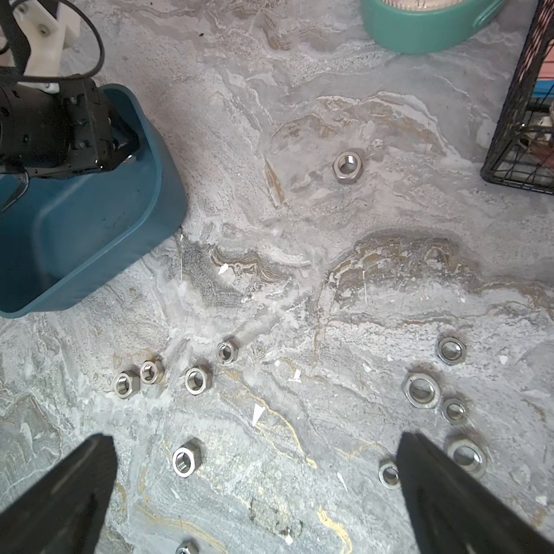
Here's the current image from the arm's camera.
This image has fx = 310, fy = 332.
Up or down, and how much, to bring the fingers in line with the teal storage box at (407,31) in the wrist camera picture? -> up 14.3 cm
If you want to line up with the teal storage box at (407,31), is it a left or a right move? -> right
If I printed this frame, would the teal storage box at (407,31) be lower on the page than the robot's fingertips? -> no
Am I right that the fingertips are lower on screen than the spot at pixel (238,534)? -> no
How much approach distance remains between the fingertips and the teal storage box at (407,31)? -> 26.4 cm
